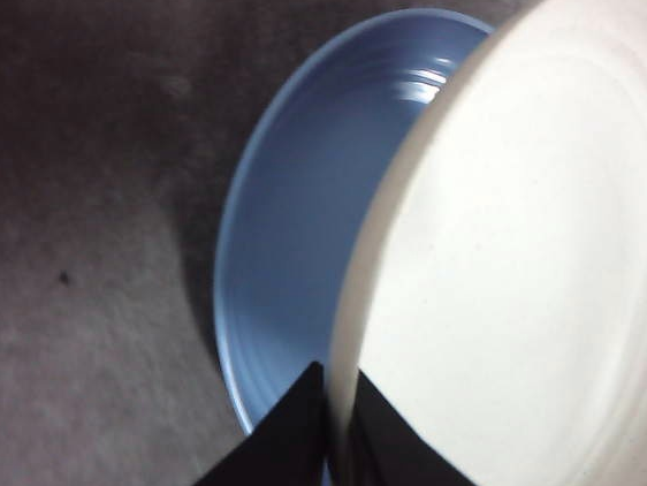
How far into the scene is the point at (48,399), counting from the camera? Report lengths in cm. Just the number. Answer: 16.3
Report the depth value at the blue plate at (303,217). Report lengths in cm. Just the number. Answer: 19.8
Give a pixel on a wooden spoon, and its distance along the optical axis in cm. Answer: No wooden spoon visible.
